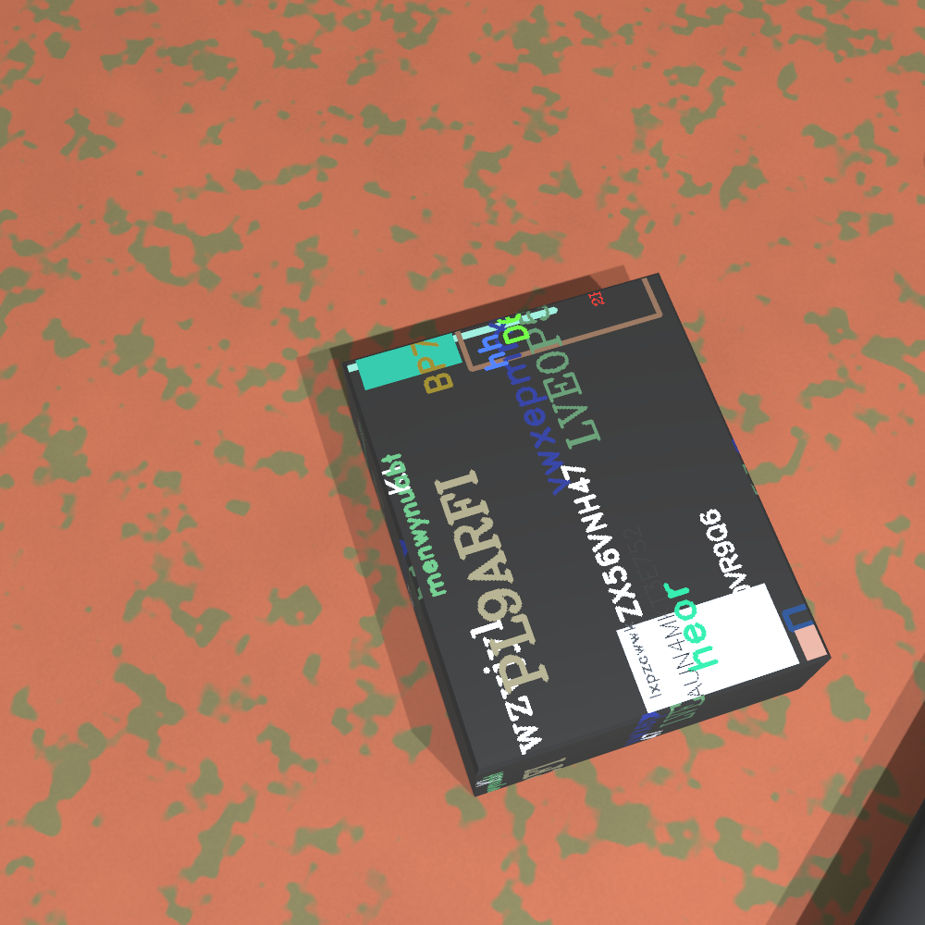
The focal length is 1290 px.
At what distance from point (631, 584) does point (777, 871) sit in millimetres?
65

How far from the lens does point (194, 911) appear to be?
0.254 meters

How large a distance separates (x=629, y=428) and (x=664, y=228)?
0.074 metres

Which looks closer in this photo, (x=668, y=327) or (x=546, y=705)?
(x=546, y=705)

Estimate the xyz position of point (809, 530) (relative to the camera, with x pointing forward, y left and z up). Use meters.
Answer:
(0.286, -0.077, -0.015)

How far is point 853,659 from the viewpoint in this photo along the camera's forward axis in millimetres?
274

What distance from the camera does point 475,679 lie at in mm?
245

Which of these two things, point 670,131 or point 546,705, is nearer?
point 546,705

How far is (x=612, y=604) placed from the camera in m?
0.251

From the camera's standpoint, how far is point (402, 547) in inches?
10.07

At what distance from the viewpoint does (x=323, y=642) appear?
0.276m

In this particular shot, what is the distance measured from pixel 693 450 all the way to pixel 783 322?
6.1cm

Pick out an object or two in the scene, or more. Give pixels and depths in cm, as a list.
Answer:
- box (577, 532): 25.7 cm

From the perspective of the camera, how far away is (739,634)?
0.248m

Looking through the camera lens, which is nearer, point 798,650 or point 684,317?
point 798,650

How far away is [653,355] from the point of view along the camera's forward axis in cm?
27.2

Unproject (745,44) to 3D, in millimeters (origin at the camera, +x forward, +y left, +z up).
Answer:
(340, -75, 110)

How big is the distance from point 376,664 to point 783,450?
10.4 cm
